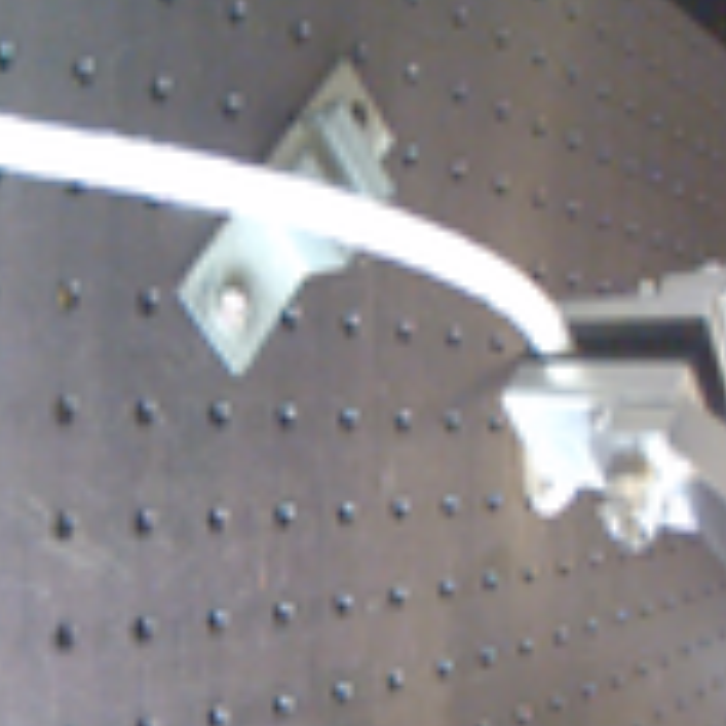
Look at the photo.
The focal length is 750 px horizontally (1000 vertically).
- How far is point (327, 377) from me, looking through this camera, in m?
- About 0.257 m
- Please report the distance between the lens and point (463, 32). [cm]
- About 29.7 cm
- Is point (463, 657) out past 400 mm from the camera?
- No
